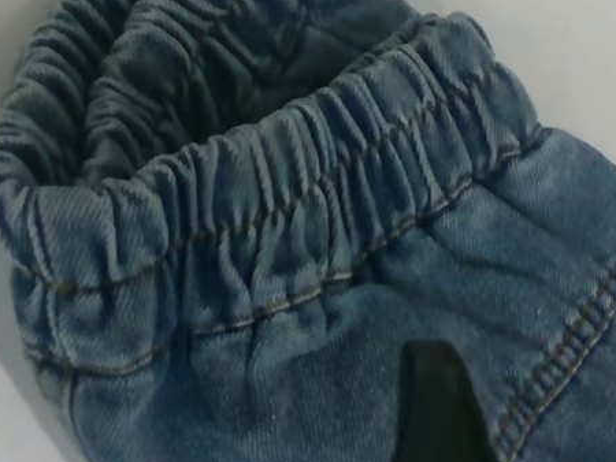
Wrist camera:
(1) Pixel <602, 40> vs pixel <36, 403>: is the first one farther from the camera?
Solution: yes
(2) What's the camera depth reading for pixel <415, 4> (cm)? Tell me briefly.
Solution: Maybe 27.5 centimetres.
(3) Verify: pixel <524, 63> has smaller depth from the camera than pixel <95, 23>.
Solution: no
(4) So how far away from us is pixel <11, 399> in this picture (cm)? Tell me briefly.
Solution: I'd say 21.1 centimetres.
